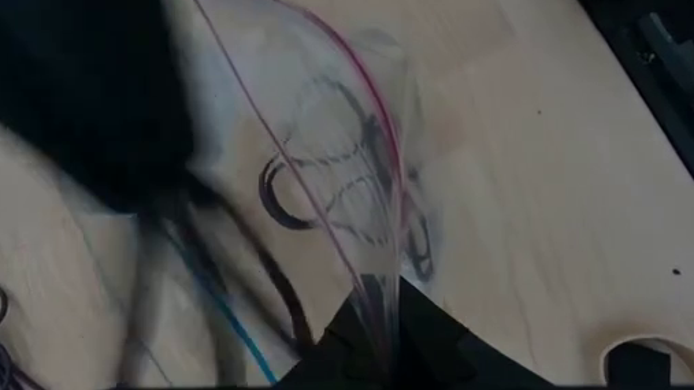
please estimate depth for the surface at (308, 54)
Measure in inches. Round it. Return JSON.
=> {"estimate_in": 9}
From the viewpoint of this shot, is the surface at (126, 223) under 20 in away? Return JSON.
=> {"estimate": true}
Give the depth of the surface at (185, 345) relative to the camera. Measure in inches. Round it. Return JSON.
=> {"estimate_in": 9}
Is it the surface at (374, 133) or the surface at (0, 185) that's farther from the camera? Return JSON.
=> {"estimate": "surface at (0, 185)"}
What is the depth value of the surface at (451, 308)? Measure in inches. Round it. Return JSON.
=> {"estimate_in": 8}
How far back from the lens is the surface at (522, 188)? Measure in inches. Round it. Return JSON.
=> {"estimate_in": 8}
